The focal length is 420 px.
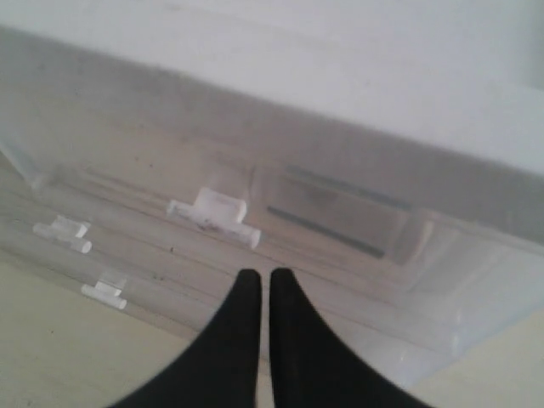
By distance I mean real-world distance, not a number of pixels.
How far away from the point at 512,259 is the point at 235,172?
7.4 cm

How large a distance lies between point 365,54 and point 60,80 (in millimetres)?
67

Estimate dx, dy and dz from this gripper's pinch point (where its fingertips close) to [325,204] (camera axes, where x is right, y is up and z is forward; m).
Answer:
(0.016, 0.027, -0.002)

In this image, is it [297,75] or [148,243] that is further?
[148,243]

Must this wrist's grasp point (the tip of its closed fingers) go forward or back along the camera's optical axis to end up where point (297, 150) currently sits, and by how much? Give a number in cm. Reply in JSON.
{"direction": "back", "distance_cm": 3.7}

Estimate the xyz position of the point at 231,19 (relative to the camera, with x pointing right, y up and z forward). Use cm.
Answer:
(-0.8, 3.5, 8.8)

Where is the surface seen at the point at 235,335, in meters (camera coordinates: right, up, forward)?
(-0.007, -0.029, 0.081)

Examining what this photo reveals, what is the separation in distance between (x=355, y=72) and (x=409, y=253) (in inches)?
2.52

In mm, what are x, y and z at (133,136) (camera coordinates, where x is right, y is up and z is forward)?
(-40, 15, 123)

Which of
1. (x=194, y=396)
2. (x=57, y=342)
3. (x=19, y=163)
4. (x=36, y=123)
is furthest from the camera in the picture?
(x=57, y=342)

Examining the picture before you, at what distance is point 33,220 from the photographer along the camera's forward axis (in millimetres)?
211

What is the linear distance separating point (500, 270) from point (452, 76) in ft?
0.189

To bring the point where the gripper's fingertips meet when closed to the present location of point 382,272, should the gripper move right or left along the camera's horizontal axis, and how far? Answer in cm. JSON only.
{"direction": "right", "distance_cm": 3.7}

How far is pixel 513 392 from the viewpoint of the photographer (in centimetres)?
25.9

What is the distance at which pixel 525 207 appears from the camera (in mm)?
72

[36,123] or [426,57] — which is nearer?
[426,57]

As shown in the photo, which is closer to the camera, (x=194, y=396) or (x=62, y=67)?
(x=194, y=396)

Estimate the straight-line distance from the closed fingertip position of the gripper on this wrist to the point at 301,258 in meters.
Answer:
0.031

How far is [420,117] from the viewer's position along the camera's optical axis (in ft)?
0.237

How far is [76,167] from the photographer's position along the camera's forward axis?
0.523ft

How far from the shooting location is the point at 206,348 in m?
0.076

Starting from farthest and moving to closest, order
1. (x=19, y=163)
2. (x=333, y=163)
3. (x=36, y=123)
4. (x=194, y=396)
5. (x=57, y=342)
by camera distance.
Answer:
(x=57, y=342) → (x=19, y=163) → (x=36, y=123) → (x=333, y=163) → (x=194, y=396)

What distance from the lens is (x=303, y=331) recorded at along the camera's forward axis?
83mm

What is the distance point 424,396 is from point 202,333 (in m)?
0.229

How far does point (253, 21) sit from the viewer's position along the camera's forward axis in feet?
0.288

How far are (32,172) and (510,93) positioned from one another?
0.557 ft

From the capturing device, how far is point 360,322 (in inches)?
6.14
